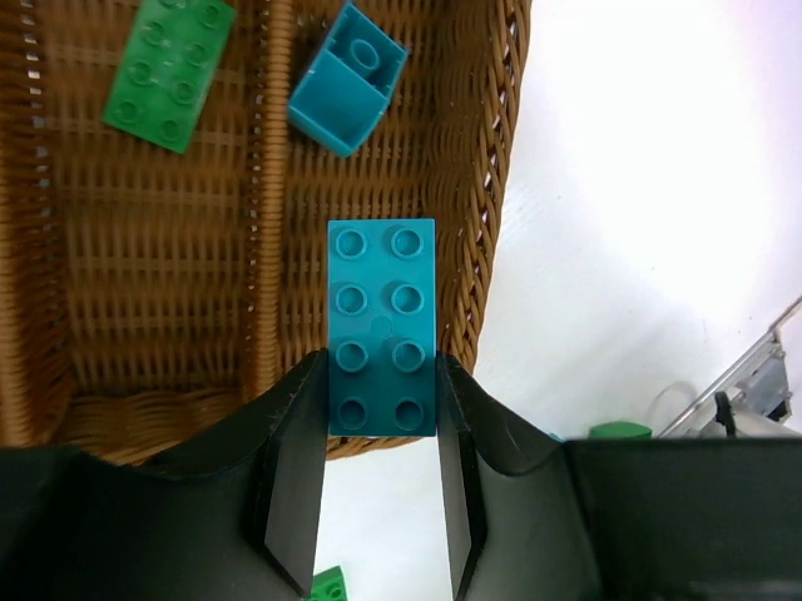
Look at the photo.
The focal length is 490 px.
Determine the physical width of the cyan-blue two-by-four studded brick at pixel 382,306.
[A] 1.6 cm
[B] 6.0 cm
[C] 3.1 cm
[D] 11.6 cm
C
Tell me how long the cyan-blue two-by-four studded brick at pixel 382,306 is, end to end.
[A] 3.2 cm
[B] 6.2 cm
B
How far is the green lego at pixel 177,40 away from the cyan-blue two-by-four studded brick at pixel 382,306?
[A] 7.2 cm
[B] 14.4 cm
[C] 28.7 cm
B
